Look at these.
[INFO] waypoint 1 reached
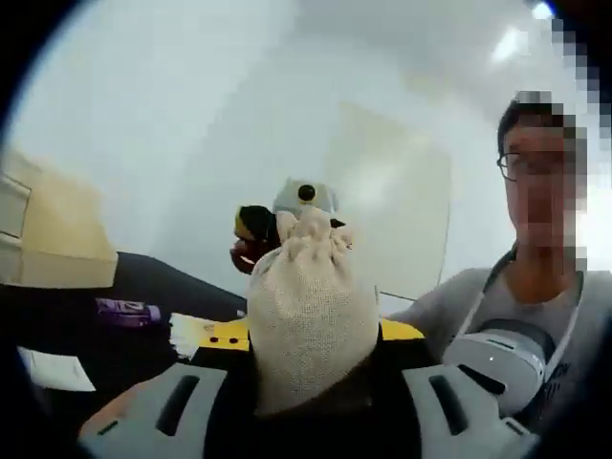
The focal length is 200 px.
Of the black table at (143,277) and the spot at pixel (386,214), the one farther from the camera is the spot at pixel (386,214).
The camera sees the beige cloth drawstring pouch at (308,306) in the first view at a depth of 3.1 inches.
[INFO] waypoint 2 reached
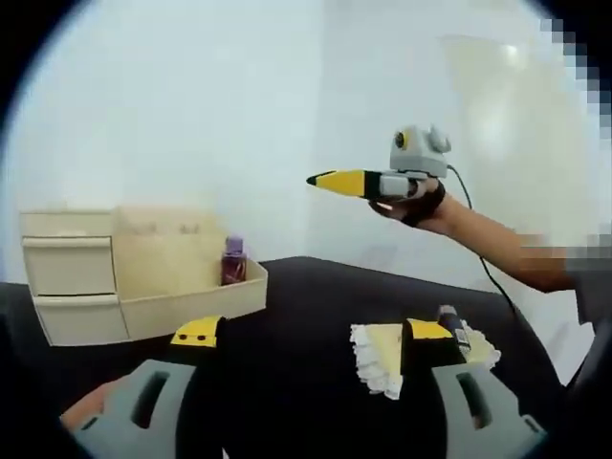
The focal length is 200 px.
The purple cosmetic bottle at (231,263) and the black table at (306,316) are 5.3 inches apart.
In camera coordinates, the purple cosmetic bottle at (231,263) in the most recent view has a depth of 10.8 inches.
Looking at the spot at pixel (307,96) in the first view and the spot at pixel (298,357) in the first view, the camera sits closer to the spot at pixel (298,357) in the first view.
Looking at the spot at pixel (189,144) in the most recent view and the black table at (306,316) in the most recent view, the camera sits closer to the black table at (306,316) in the most recent view.
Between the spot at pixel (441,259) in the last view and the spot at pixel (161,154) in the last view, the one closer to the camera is the spot at pixel (161,154) in the last view.
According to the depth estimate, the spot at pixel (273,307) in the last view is 12.0 inches from the camera.
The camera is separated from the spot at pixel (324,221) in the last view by 27.2 inches.
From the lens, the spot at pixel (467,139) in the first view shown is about 33.2 inches away.
